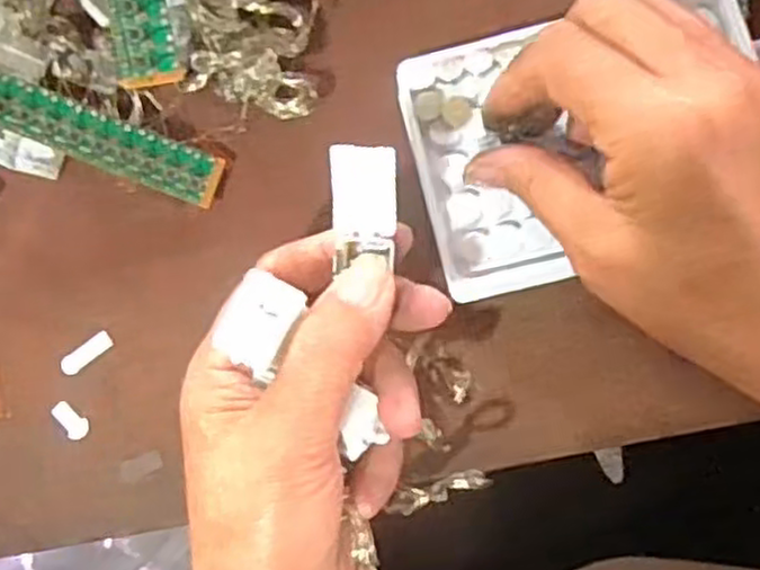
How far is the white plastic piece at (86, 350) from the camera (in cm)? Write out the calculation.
Opposite edges: (61, 372), (109, 335)
Real size ≈ 2.6 cm
Size in pixels = √((109 - 61)² + (372 - 335)²) = 61 px
Focal length ≈ 800 px
Depth = focal length × real size / size in pixels = 800 × 2.6 / 61 = 34.1 cm
